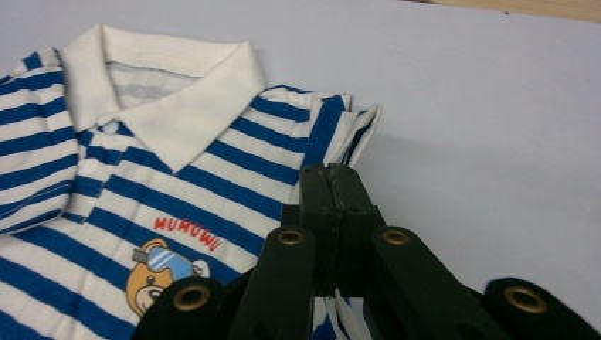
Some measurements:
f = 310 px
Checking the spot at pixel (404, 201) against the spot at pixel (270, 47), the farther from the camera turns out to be the spot at pixel (270, 47).
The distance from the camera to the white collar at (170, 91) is nineteen centimetres.
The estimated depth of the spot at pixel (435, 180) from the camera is fifteen centimetres.
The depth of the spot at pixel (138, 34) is twenty centimetres.
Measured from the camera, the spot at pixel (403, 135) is seventeen centimetres away.
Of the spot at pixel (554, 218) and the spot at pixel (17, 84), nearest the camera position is the spot at pixel (554, 218).
